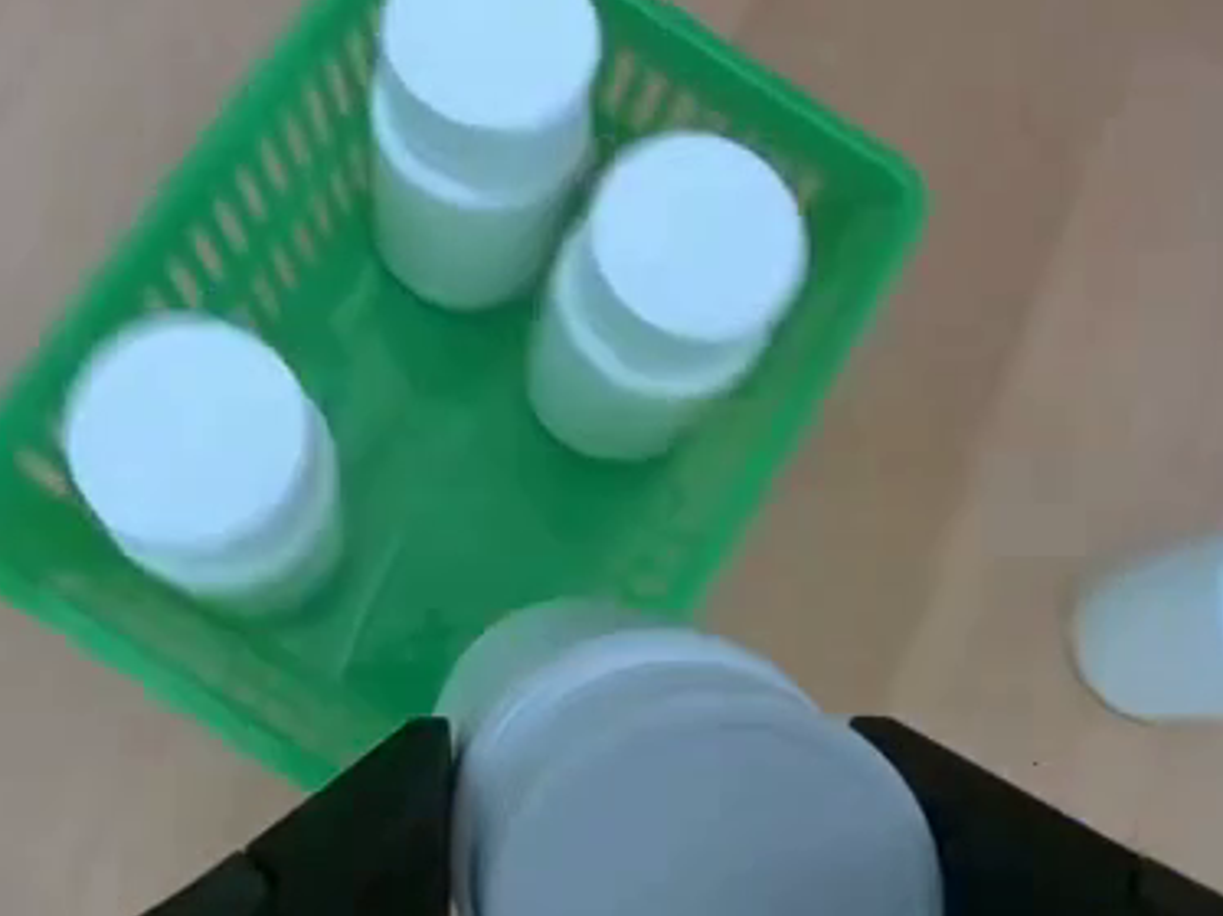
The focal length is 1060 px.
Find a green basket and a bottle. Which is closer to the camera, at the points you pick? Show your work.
Green basket: at (492, 521), depth: about 23.4 cm
Bottle: at (492, 47), depth: about 17.3 cm
Compare the depths: 17.3 < 23.4
Answer: bottle
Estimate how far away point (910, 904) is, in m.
0.079
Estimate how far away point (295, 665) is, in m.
0.221
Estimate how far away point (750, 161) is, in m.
0.176
